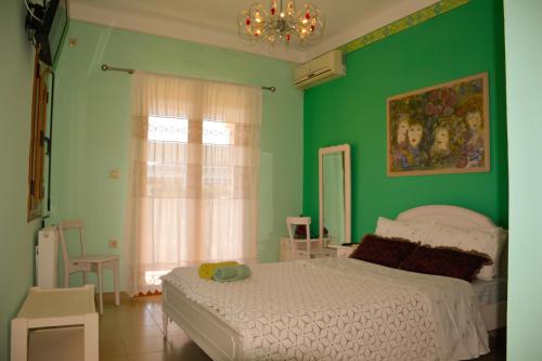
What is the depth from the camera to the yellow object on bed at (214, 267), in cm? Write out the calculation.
Edges: (198, 266), (241, 264)
Actual size across the line of sight ≈ 31.6 cm
Size in the image = √((241 − 198)² + (266 − 264)²) = 43 px
Focal length ≈ 410 px
Depth = focal length × actual size ÷ size in the image = 410 × 31.6 ÷ 43 = 301.3 cm
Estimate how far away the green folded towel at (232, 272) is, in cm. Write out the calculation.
Edges: (213, 276), (251, 271)
Actual size across the line of sight ≈ 27.3 cm
Size in the image = √((251 − 213)² + (276 − 271)²) = 38 px
Depth = focal length × actual size ÷ size in the image = 410 × 27.3 ÷ 38 = 294.6 cm
